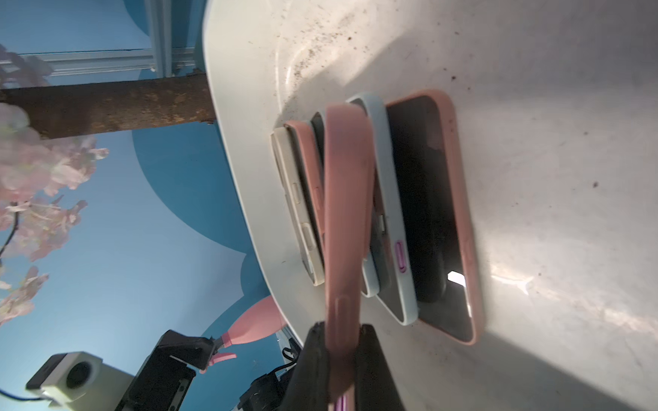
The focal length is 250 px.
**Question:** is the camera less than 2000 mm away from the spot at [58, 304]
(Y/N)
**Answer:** Y.

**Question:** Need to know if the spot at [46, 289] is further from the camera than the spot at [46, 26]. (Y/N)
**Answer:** Y.

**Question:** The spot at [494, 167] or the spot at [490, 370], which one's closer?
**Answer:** The spot at [494, 167].

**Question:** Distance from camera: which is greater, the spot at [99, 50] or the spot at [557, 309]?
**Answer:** The spot at [99, 50].

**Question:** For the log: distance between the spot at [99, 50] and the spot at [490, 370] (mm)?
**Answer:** Around 848 mm.

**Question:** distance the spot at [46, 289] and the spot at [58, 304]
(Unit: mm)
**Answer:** Around 41 mm.

